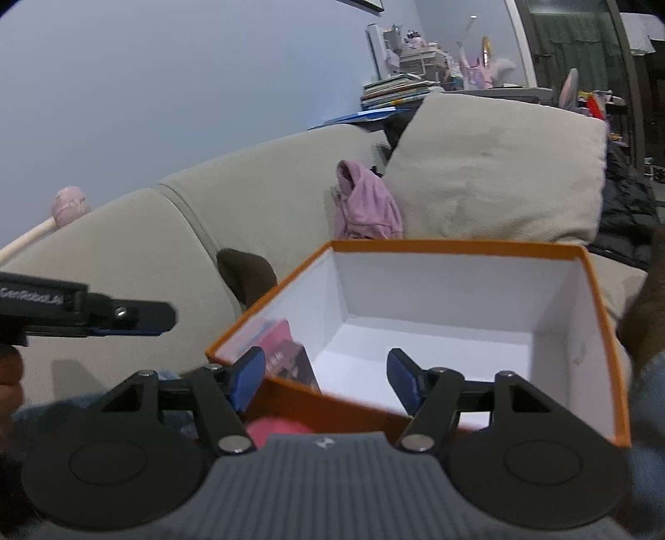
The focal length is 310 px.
what depth is the pink pack @ (277, 337) at Answer: approx. 263 millimetres
Tell me: pixel (367, 131) or the orange box @ (457, 246), which is nearer the camera? Answer: the orange box @ (457, 246)
How far from the camera would you say pixel (123, 58) is? Answer: approx. 407 millimetres
Out of pixel (327, 263) and pixel (350, 146), which is closer in? Answer: pixel (327, 263)
Which object, pixel (517, 285) or pixel (491, 218), has more distance to the camera? Answer: pixel (491, 218)
From the camera's point of view, is pixel (393, 272) more than 160 millimetres away? Answer: yes
Between the pink pack @ (277, 337) and pixel (517, 285), what's the distance? Answer: approx. 240 millimetres
